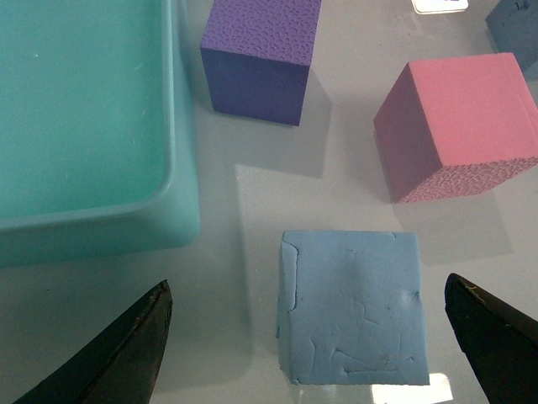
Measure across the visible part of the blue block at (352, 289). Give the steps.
Real size ≈ 6.0 cm
Edges: (352, 231), (352, 384)
Apparent size = 384 - 231 = 153 px
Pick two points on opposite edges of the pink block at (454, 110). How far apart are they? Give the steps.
Real size ≈ 8.1 cm
Edges: (448, 58), (465, 194)
Apparent size = √((465 - 448)² + (194 - 58)²) = 137 px
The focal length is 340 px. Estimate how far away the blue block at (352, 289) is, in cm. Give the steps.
Depth = focal length × real size / apparent size = 340 × 6.0 / 153 = 13.3 cm
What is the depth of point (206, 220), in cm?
21.4
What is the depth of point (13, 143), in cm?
22.3
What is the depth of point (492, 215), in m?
0.22
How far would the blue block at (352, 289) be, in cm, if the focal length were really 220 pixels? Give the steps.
Depth = focal length × real size / apparent size = 220 × 6.0 / 153 = 8.6 cm
